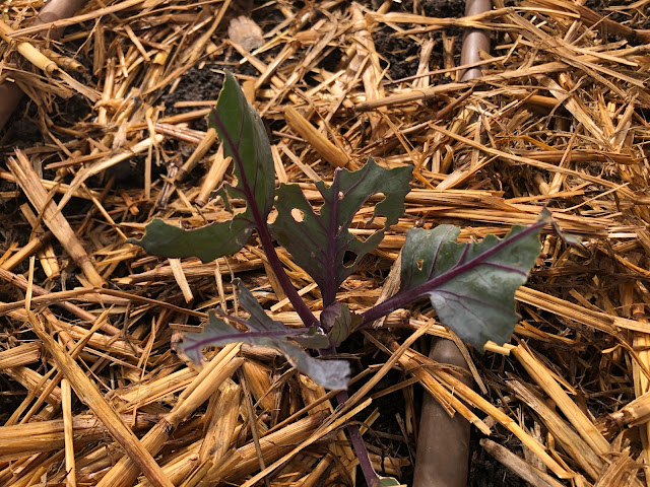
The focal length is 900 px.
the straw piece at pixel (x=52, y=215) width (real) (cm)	0.9
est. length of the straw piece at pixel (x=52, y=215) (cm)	7.5
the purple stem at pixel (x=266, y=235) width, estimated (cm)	0.4
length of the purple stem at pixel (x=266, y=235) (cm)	8.8
